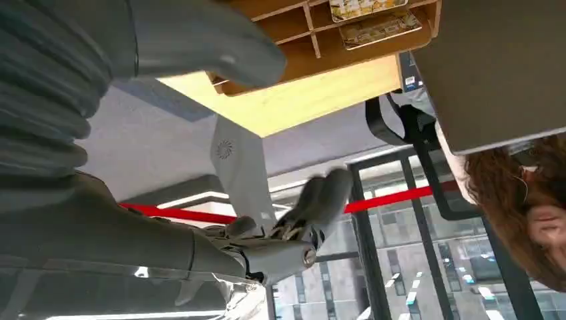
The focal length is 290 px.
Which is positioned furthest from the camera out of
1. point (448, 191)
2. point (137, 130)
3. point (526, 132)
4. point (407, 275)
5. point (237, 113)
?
point (407, 275)

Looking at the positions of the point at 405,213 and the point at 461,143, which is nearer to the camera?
the point at 461,143

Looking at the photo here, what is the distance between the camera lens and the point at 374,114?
912 mm

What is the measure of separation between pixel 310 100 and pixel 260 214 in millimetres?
799

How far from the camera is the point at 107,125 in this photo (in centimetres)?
198.2

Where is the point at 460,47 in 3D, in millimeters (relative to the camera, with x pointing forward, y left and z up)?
(262, -162, 105)

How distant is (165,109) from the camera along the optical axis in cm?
189.8

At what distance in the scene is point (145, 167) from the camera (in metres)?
2.80

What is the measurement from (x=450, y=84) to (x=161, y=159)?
2728mm

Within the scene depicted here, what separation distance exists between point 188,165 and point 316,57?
9.120 feet

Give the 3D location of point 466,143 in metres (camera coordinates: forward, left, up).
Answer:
(0.225, -0.144, 0.015)

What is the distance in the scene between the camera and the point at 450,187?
1060mm

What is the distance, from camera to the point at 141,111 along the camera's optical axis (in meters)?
1.88

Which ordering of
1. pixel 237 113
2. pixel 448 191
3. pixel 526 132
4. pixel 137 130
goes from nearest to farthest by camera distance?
pixel 526 132
pixel 237 113
pixel 448 191
pixel 137 130

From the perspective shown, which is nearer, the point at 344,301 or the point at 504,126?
the point at 504,126

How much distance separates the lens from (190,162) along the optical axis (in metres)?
2.83

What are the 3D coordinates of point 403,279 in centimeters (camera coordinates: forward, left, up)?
(302.2, -126.2, -124.2)

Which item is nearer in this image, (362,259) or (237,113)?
(237,113)

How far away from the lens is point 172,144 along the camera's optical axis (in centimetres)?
239.8

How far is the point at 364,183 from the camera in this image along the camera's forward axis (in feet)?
11.80

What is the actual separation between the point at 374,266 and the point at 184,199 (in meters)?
2.23

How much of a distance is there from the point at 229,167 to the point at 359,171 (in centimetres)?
237.8

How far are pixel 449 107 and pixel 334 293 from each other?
11.670 ft
